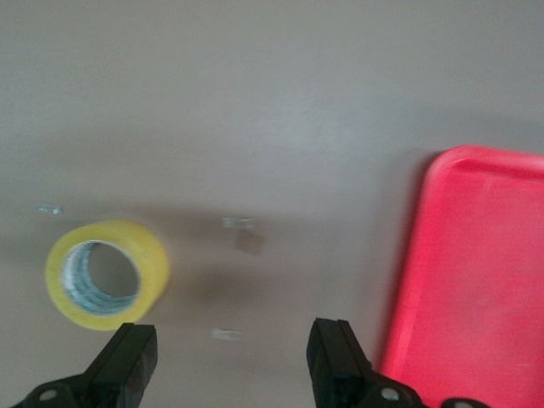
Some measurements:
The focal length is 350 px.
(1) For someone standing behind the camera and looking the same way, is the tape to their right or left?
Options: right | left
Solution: left
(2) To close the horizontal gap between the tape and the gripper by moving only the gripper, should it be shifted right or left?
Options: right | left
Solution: left
